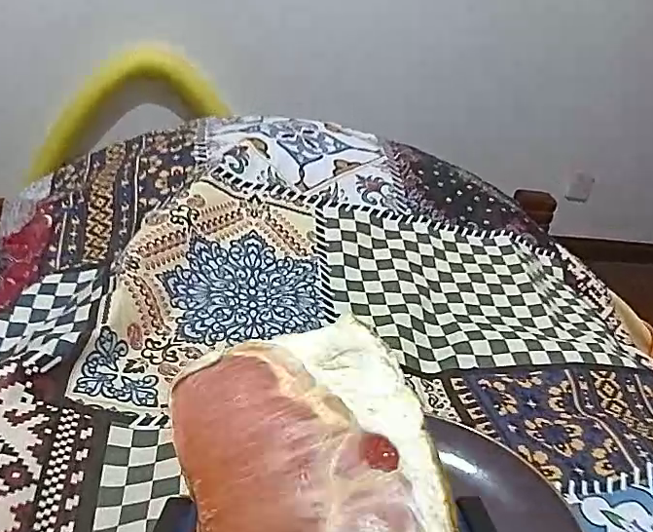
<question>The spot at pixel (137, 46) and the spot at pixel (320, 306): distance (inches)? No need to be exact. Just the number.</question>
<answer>41</answer>
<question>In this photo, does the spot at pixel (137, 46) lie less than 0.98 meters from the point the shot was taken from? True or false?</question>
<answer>false</answer>
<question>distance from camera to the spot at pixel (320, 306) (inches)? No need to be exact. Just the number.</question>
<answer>17</answer>
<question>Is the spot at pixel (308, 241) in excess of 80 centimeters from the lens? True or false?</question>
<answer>false</answer>
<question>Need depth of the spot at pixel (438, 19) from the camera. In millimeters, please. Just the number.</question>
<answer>1347</answer>
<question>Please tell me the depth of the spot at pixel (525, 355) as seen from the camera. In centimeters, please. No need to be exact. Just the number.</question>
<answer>42</answer>
